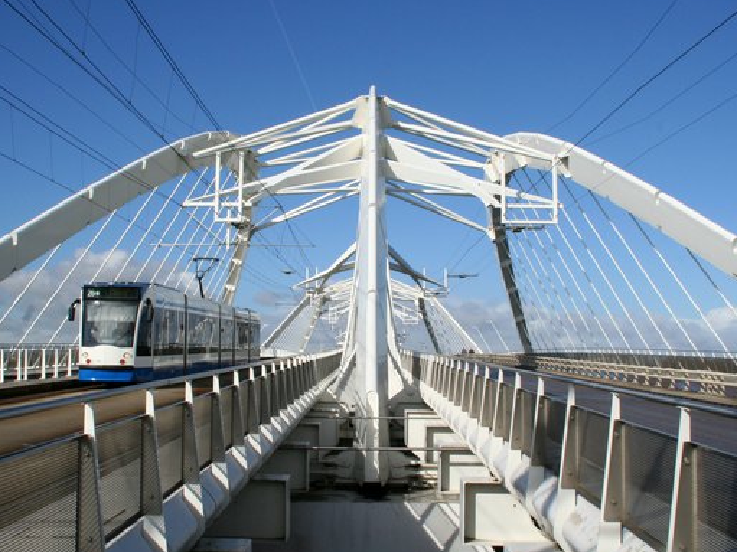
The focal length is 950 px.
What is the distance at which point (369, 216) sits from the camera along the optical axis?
96.2 ft

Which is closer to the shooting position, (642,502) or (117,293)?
(642,502)

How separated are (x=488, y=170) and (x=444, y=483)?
2221 cm

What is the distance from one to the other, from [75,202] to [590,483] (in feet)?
70.9

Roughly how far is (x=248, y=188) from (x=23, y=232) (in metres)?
10.4

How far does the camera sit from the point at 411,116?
33743 mm

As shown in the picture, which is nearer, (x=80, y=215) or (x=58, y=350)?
(x=80, y=215)

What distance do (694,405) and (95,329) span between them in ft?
68.3

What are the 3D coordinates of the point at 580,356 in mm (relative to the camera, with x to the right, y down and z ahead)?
(12957, 4934, 57877)

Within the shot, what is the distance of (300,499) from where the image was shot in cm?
2287

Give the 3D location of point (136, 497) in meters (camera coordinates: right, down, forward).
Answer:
(-1.77, 1.69, 7.20)

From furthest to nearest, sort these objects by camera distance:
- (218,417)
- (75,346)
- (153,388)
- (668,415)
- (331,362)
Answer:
(331,362)
(75,346)
(668,415)
(218,417)
(153,388)

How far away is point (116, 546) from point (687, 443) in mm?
3779

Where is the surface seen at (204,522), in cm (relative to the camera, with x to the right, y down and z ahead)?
(-152, 228, 876)

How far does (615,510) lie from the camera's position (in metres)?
7.06

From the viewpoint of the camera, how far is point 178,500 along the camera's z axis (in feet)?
28.1

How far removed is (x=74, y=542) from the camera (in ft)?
18.8

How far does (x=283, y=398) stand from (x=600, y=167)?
13.5 meters

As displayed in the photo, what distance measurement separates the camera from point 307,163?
35106 mm

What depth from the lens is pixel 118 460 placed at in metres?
6.82

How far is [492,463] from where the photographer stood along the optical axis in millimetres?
13165

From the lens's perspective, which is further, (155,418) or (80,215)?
(80,215)

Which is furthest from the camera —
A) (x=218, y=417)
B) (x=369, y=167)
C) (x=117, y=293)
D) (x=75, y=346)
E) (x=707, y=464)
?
(x=75, y=346)
